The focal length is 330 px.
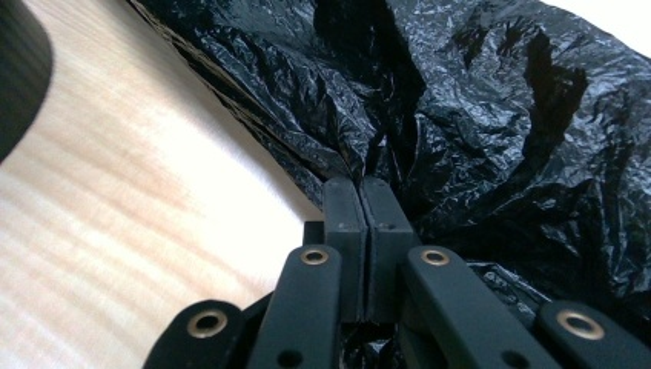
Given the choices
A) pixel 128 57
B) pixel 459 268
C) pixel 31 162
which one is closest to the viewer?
pixel 459 268

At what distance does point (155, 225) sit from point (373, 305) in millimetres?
99

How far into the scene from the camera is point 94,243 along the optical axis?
0.434 feet

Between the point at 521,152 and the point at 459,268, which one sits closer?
the point at 459,268

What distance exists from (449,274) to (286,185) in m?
0.090

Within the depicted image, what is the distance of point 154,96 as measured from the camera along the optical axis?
0.171 metres

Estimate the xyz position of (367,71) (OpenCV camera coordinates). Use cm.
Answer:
(1.9, -5.0, 14.7)

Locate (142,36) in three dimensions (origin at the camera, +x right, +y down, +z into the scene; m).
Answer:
(-0.107, -0.087, 0.194)

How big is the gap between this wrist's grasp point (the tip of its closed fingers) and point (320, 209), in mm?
13

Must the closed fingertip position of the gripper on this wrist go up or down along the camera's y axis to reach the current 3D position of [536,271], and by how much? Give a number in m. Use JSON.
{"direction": "down", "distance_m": 0.019}

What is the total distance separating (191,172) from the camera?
0.484ft

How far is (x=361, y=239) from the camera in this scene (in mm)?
77

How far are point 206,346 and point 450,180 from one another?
0.289ft

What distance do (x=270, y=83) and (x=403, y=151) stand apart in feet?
0.191

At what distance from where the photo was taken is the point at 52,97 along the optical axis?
6.77 inches

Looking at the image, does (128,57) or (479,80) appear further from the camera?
(128,57)

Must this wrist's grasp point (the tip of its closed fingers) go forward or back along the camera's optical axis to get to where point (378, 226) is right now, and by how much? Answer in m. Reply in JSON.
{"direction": "back", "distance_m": 0.035}

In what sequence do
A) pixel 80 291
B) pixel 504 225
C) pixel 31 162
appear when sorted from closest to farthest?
pixel 504 225 → pixel 80 291 → pixel 31 162

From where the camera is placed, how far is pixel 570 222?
9.7cm

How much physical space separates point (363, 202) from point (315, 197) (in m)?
0.027

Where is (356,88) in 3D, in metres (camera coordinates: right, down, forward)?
(0.013, -0.039, 0.138)

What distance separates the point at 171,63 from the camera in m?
0.182

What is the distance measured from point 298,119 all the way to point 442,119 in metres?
0.053

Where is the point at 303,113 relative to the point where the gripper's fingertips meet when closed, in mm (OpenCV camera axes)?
(-17, -33, 12)

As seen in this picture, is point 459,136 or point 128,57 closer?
point 459,136

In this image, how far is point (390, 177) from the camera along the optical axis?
0.385 ft

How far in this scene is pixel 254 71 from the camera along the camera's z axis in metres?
0.135
